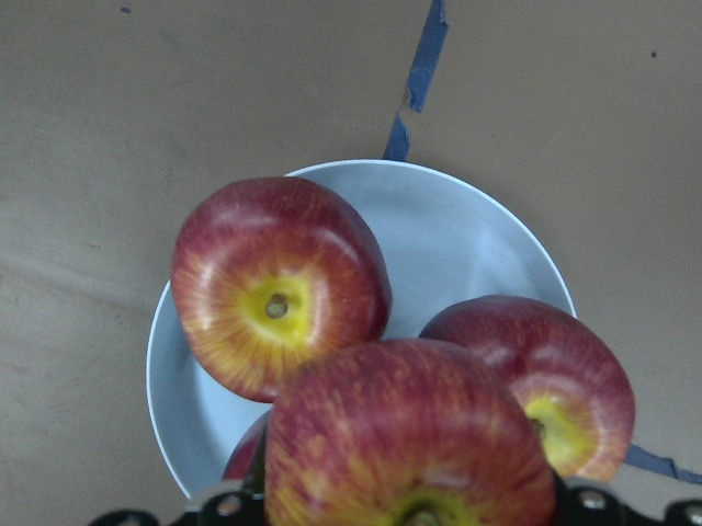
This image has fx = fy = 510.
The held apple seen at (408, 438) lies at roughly 10.7 cm from the camera.
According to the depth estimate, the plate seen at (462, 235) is 21.7 cm from the camera.
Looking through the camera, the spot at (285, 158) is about 22.0 cm away.
